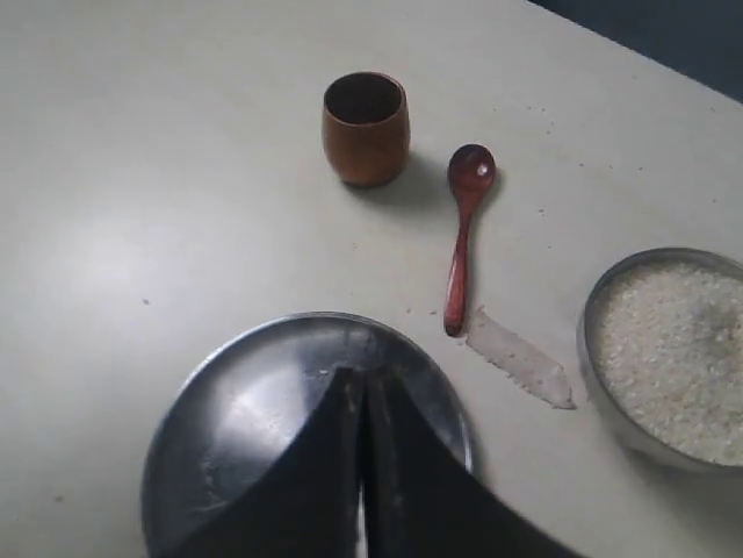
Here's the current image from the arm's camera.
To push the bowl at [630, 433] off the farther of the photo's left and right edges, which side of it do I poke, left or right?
Right.
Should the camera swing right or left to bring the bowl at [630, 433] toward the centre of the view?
Right.
